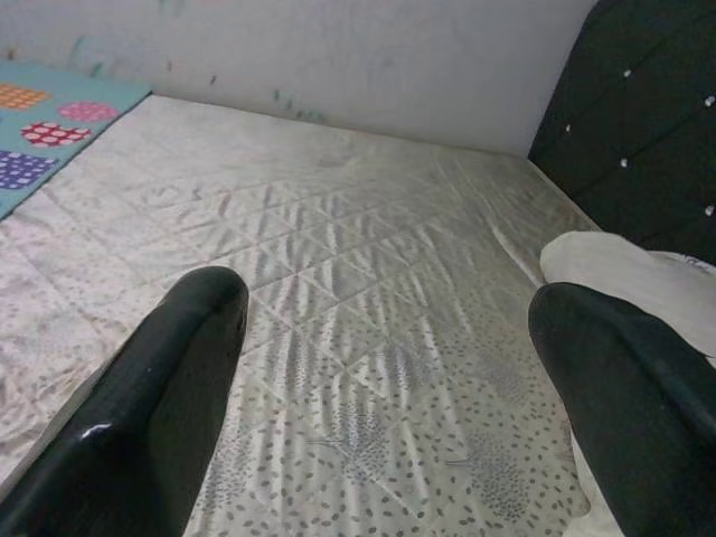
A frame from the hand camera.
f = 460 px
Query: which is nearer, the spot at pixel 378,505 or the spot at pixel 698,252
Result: The spot at pixel 378,505.
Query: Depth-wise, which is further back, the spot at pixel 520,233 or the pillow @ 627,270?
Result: The spot at pixel 520,233.
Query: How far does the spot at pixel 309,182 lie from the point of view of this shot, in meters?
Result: About 1.013 m.
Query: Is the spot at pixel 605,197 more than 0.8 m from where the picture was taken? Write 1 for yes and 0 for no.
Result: 1
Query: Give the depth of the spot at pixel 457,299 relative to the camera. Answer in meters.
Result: About 0.770 m.
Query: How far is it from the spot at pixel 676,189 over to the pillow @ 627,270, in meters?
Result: About 0.390 m.
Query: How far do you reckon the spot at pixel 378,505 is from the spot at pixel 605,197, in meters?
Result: About 0.998 m.
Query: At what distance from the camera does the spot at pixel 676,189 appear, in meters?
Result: About 0.955 m.
